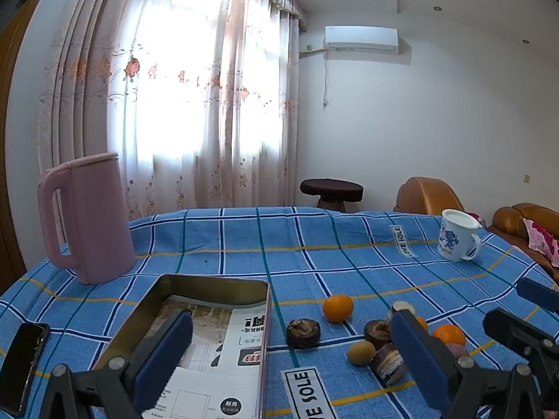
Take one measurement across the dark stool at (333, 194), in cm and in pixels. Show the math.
Real size ≈ 58.1 cm
Edge pixels: (299, 188), (360, 199)
Size in pixels = √((360 − 299)² + (199 − 188)²) = 62 px
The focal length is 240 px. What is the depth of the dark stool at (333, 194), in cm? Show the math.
Depth = focal length × real size / size in pixels = 240 × 58.1 / 62 = 224.9 cm
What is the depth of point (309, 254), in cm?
45.4
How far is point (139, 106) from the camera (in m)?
0.801
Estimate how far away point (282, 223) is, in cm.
48.8
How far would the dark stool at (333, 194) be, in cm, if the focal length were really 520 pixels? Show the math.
Depth = focal length × real size / size in pixels = 520 × 58.1 / 62 = 487.3 cm
